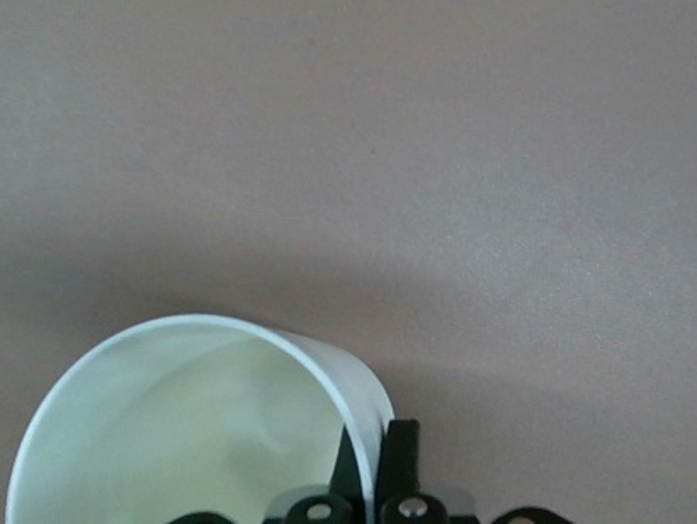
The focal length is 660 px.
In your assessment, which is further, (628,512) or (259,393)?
(628,512)

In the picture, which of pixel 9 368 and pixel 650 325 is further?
pixel 9 368

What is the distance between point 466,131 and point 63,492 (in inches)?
6.76

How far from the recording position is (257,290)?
0.252 meters

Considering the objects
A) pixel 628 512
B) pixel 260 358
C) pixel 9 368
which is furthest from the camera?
pixel 9 368

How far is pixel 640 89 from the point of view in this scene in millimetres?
240

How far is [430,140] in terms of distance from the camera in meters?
0.247

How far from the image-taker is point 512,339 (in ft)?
0.796

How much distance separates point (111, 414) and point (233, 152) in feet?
0.369

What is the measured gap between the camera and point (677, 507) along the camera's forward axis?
0.236 m

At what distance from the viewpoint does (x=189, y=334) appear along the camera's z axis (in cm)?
17.4

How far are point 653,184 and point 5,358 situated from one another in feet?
0.822

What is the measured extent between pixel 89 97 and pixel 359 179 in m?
0.108

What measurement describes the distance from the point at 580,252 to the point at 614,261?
1.3 centimetres

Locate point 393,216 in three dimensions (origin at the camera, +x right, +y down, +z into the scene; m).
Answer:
(0.017, -0.017, 0.248)

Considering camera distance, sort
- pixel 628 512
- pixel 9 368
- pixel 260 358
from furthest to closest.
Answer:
1. pixel 9 368
2. pixel 628 512
3. pixel 260 358

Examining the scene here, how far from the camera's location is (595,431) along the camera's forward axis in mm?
239

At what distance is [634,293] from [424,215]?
0.279 feet

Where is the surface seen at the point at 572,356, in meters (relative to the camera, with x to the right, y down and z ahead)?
(0.083, 0.035, 0.241)

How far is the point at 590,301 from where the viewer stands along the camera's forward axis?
0.240 m

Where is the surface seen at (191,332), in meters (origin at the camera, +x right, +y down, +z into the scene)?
(-0.039, 0.017, 0.172)

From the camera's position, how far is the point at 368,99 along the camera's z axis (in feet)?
0.819
